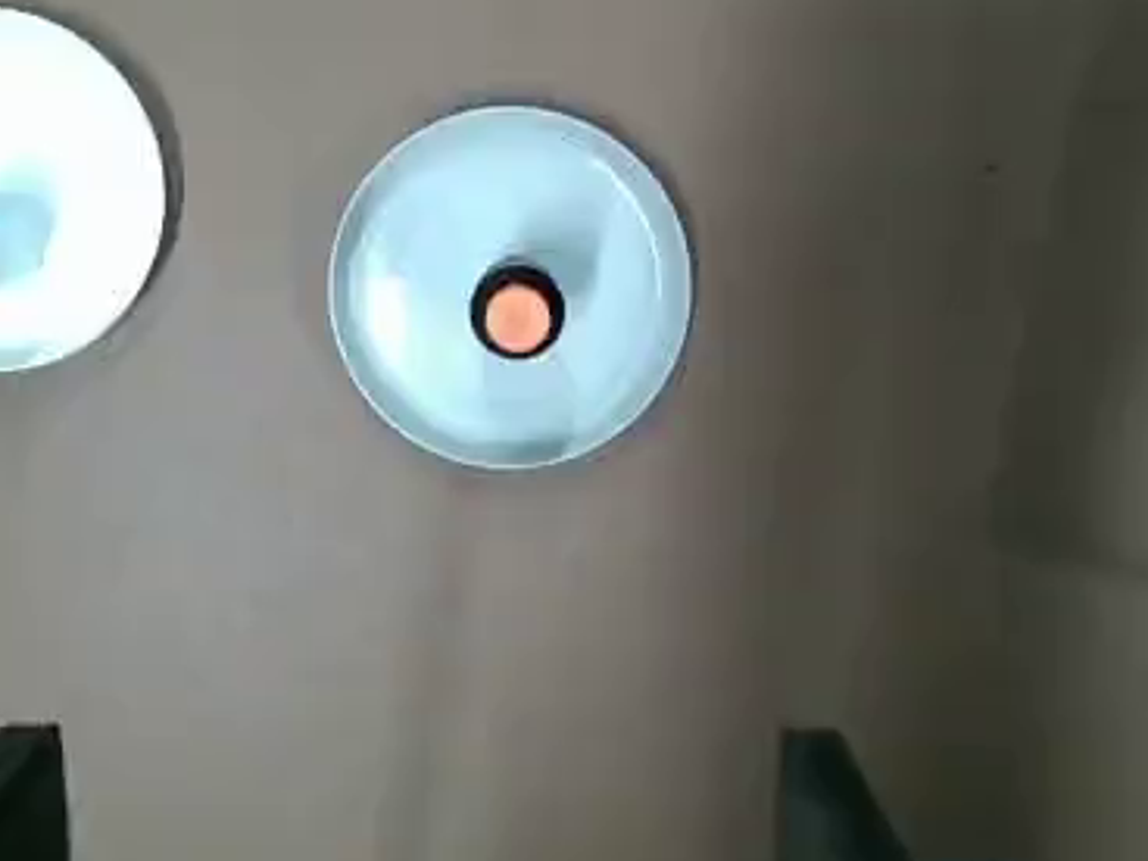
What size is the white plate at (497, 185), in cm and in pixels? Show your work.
Real span ≈ 18.4 cm
Opposite edges: (511, 107), (511, 466)
Span in the image = 466 - 107 = 359 px
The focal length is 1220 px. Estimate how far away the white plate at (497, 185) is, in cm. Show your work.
Distance from the camera = focal length × real span / span in the image = 1220 × 18.4 / 359 = 62.5 cm
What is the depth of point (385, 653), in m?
0.661
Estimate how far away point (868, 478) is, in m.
0.646
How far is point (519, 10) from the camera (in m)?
0.618
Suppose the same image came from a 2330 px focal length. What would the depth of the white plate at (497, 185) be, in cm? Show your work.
Distance from the camera = focal length × real span / span in the image = 2330 × 18.4 / 359 = 119.4 cm
